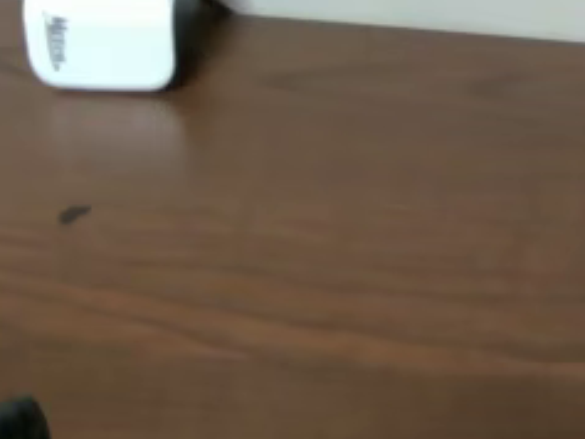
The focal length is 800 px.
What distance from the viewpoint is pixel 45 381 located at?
326 mm

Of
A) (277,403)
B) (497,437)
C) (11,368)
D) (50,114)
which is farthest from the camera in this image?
(50,114)

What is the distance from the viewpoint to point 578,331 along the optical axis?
326mm

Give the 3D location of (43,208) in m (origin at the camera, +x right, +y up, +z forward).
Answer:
(-0.118, 0.006, 0.419)

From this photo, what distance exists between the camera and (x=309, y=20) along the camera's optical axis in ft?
1.969

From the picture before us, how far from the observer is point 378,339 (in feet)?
1.086

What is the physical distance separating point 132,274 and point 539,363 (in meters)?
0.181

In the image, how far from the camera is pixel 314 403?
30.7cm

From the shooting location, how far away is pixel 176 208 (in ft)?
1.357

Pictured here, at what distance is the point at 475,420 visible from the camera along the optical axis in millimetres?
294

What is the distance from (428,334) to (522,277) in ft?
0.190

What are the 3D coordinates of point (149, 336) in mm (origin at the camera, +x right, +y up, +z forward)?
(-55, -47, 342)

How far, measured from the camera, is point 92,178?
17.23 inches

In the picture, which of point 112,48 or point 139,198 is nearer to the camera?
point 139,198

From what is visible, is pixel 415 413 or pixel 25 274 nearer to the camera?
pixel 415 413

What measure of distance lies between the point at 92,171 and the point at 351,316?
17.6 centimetres

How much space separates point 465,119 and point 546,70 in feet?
0.313

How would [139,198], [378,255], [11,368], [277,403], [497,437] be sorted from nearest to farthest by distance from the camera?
[497,437]
[277,403]
[11,368]
[378,255]
[139,198]

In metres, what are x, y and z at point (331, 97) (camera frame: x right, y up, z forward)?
(0.026, 0.076, 0.501)

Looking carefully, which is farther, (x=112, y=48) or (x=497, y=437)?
(x=112, y=48)

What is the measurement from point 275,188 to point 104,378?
139 mm

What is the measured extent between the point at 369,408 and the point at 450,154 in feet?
0.614

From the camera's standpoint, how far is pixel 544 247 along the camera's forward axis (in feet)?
1.220
